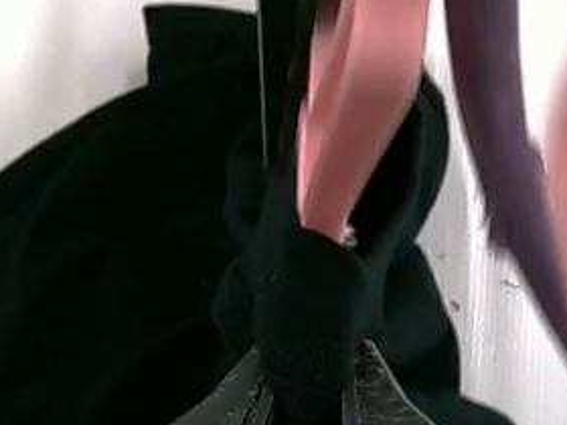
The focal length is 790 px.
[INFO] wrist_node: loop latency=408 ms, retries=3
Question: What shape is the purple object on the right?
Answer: A long, narrow strip

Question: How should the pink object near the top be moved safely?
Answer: Move it slowly and make sure it isn't snagged on anything before pulling it away.

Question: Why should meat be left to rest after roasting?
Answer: Resting lets the juices settle back through the meat, so fewer run out when it is cut.

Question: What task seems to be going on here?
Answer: Handling a piece of black cloth

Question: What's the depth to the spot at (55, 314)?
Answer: 33.9 cm

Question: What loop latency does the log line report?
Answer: The log line reports a loop latency of 408 ms.

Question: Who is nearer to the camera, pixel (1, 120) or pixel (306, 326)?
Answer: pixel (306, 326)

